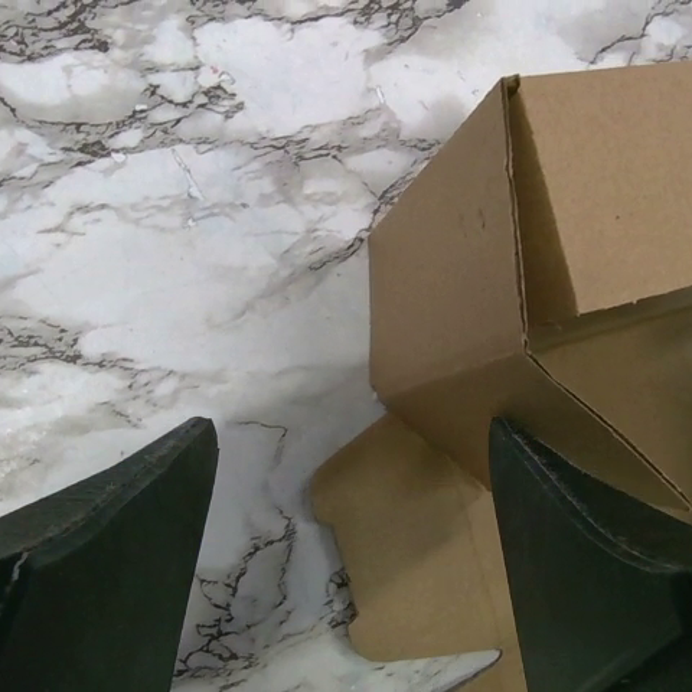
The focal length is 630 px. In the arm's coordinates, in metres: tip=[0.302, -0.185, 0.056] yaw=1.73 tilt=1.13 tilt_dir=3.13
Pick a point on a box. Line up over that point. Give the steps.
Box: pixel (593, 231)
Where the gripper would land: (307, 445)
Gap right in the image ≈ 0.035 m
Gap up in the image ≈ 0.036 m
Image right, in the arm's axes = (cos(yaw), sin(yaw)) = (cos(1.73), sin(1.73)) = (-0.159, 0.987)
Image up, in the arm's axes = (-sin(yaw), cos(yaw)) = (-0.987, -0.159)
Move = gap right * image right + gap up * image up = 0.035 * (-0.159, 0.987) + 0.036 * (-0.987, -0.159) = (-0.041, 0.029) m
Goal = tip + move = (0.302, -0.185) + (-0.041, 0.029) = (0.261, -0.156) m
Length of the move = sqrt((-0.041)^2 + 0.029^2) = 0.050 m
Lined up before moving (within 0.02 m)? 0.050 >= 0.02, so no
